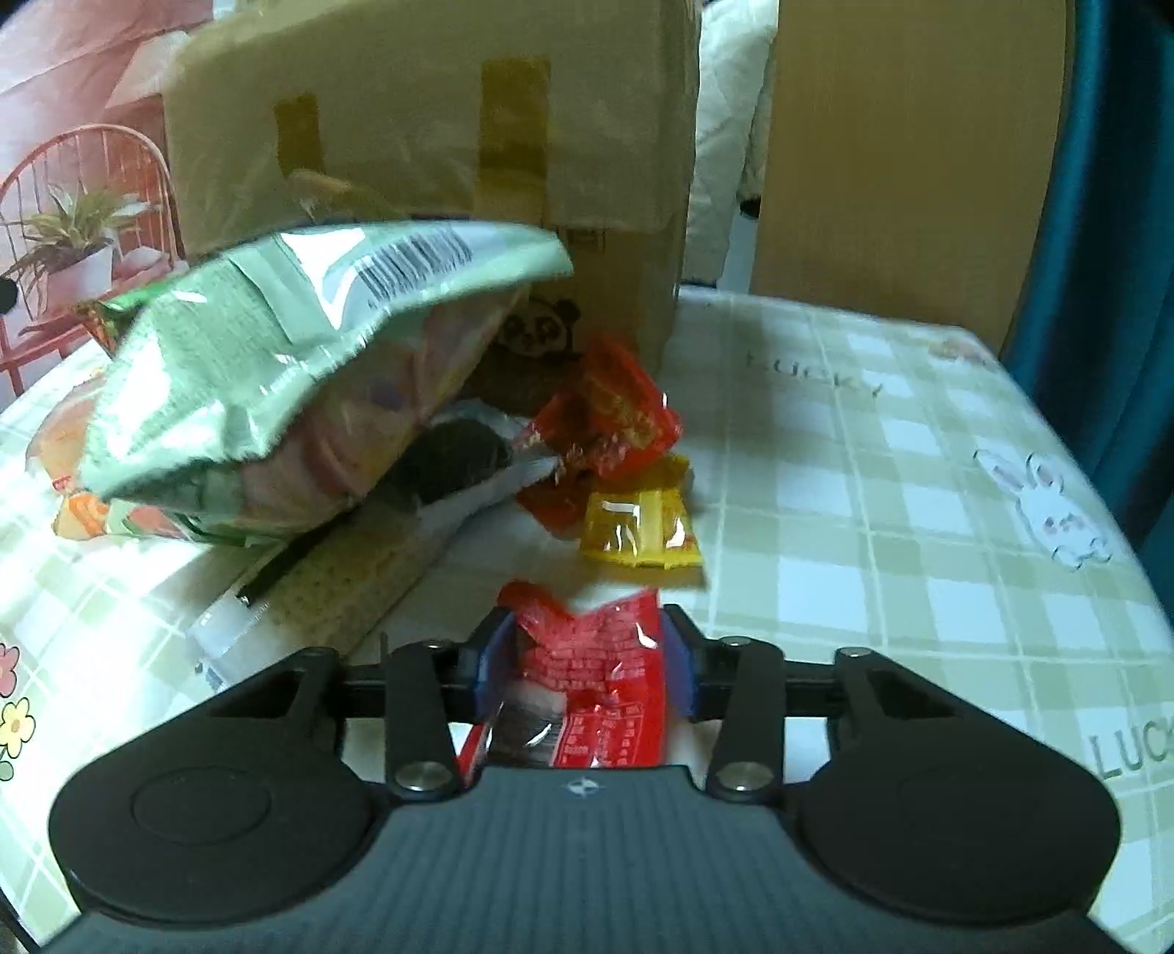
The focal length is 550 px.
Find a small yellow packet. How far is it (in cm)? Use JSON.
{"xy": [639, 529], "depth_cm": 19.9}
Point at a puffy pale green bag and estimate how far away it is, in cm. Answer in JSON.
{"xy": [316, 331], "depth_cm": 12.1}
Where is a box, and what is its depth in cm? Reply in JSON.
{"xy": [441, 111], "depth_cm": 17.7}
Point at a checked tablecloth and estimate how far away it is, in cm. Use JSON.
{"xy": [918, 514], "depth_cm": 21.5}
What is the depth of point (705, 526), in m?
0.212
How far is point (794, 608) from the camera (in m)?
0.181
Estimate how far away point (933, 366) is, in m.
0.332
